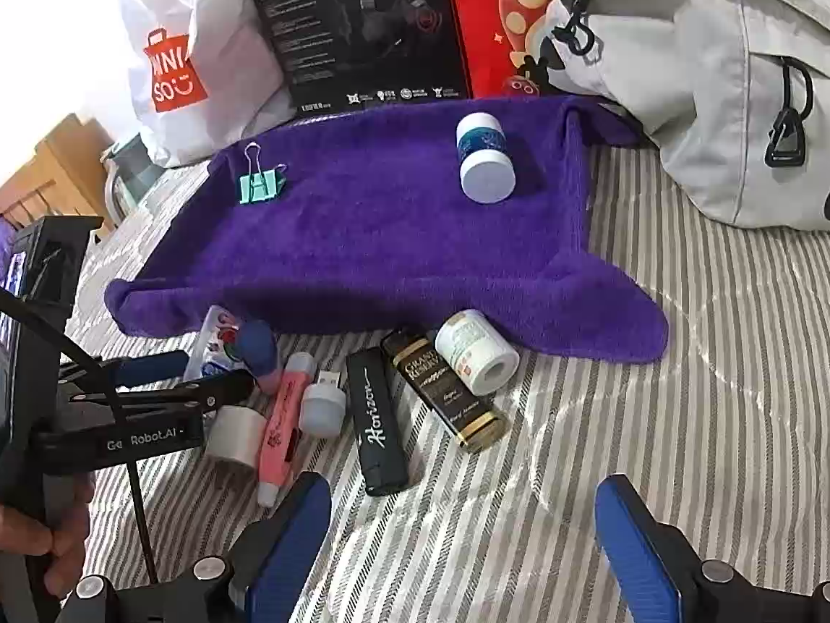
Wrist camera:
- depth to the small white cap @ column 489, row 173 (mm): 270
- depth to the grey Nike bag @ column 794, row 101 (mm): 163
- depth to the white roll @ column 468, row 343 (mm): 204
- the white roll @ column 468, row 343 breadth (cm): 2.6
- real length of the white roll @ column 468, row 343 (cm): 4.0
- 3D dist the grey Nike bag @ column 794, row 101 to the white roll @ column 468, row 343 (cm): 23.0
